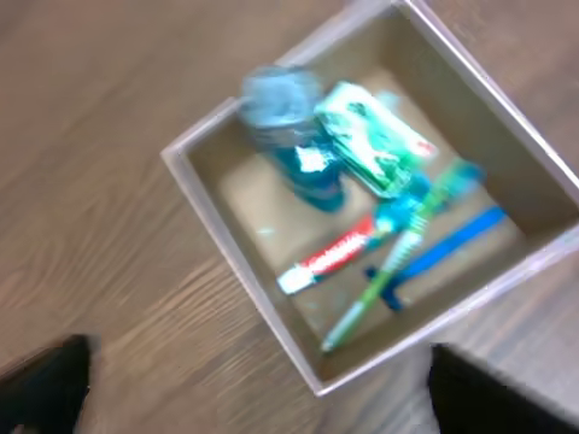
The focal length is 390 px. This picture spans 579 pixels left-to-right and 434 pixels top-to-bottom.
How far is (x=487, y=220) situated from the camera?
32.3cm

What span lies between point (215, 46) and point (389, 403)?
355mm

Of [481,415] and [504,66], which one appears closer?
[481,415]

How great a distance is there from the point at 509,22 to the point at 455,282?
222mm

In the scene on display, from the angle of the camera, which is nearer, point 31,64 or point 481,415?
point 481,415

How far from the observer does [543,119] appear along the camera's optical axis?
329mm

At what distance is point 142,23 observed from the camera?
0.39 metres

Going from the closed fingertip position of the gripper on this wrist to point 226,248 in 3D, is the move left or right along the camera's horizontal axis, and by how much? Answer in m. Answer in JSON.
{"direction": "left", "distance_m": 0.031}

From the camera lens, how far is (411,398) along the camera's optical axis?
316 mm

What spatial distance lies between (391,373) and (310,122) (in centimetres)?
22.8

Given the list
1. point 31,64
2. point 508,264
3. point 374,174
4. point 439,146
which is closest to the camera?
point 508,264

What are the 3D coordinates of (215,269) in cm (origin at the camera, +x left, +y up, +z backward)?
(6.8, -4.8, -35.2)

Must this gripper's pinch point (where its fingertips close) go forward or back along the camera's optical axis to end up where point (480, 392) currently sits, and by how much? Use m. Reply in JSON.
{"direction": "back", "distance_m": 0.018}

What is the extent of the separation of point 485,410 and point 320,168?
0.15m

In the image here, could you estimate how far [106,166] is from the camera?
1.246 ft

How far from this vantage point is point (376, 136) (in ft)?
1.03

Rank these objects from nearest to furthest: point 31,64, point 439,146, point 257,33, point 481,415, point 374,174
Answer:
1. point 481,415
2. point 374,174
3. point 439,146
4. point 257,33
5. point 31,64

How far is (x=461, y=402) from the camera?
0.273ft

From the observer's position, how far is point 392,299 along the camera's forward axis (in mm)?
326

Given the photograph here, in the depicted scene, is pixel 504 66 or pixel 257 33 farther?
pixel 257 33

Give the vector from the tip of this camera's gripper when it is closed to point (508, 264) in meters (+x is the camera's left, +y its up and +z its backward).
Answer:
(-0.141, 0.005, -0.154)

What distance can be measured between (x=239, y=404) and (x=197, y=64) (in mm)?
319

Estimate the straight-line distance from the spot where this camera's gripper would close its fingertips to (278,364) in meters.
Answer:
0.26

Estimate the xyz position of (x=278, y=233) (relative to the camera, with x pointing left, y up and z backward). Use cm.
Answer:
(1.1, -1.4, -34.6)

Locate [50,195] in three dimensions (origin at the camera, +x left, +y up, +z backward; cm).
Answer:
(24.9, 2.2, -38.6)

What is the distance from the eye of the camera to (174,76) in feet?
1.25

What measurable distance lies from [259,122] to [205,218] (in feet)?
0.32
